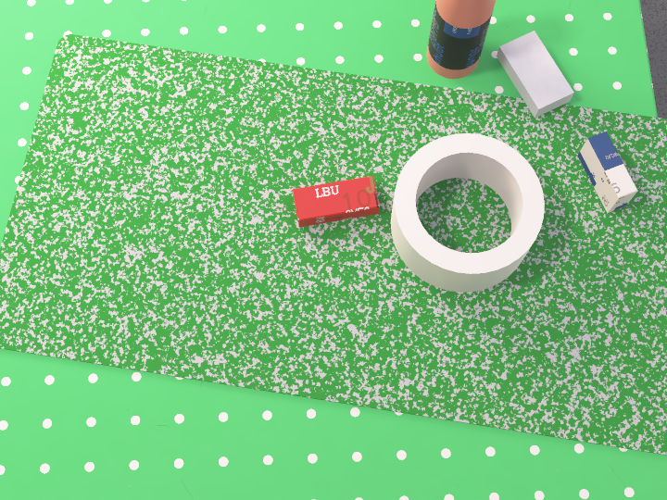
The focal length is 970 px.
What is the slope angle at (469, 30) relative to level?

90°.

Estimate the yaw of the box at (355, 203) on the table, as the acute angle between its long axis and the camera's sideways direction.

10°.

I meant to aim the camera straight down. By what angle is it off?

18°.

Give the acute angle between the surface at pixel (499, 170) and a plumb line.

0°.

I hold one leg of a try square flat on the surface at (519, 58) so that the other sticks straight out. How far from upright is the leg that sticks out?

0°.

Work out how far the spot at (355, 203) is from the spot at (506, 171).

113 millimetres.

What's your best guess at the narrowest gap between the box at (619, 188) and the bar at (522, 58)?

43 millimetres.

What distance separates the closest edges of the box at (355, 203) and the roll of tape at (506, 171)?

9 millimetres.

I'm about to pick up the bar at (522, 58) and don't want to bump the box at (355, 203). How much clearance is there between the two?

138 millimetres.

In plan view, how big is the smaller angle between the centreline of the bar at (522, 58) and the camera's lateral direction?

63°.

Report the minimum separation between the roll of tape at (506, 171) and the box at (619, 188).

53 millimetres.

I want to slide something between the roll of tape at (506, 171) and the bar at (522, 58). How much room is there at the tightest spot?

54 millimetres.

